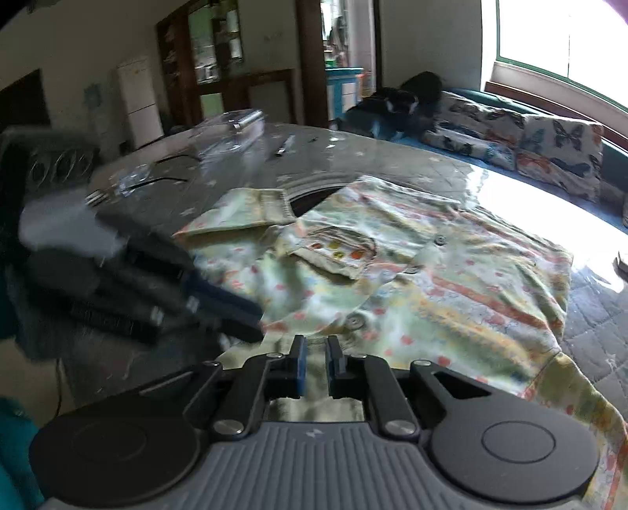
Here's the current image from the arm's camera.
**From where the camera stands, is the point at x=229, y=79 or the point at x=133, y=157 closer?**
The point at x=229, y=79.

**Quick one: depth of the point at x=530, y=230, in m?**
0.32 metres.

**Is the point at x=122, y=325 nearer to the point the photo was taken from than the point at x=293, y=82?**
Yes.

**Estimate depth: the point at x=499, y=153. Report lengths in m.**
1.32 metres.

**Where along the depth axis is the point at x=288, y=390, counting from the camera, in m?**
0.09 metres.

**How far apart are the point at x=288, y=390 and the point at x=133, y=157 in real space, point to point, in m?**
4.68 metres.

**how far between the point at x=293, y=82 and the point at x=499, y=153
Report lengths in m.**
2.04 metres.

